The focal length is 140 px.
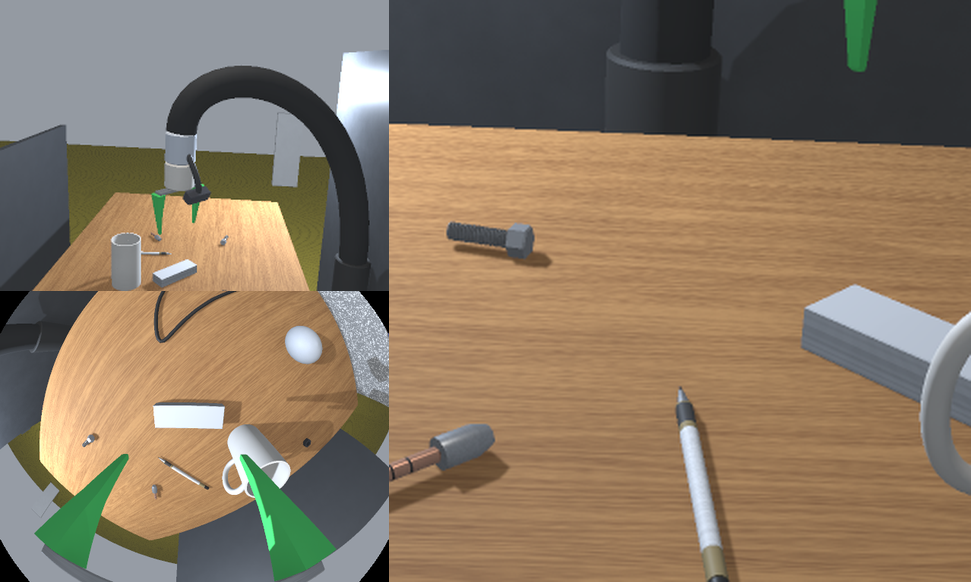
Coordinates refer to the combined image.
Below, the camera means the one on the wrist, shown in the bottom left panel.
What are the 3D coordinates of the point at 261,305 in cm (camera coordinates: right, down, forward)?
(11.4, -22.2, 13.5)

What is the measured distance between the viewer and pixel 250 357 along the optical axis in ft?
0.600

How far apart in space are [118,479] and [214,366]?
33.6 centimetres

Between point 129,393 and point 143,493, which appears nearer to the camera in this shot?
point 129,393

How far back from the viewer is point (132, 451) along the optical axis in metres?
0.266

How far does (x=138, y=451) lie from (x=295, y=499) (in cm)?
56.1

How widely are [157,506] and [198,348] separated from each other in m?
0.396

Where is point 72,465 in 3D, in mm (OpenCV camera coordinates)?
(-373, 90, 295)

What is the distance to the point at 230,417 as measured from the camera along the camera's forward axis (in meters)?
0.232

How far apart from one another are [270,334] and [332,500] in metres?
0.533

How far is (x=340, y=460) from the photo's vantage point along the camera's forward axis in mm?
308

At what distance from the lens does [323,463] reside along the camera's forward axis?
37.4cm

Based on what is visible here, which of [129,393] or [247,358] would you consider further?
[129,393]

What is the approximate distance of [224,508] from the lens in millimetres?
360

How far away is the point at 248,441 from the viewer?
19.0 centimetres

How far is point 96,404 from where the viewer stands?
8.50 inches

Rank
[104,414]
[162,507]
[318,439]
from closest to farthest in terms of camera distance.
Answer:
1. [104,414]
2. [318,439]
3. [162,507]
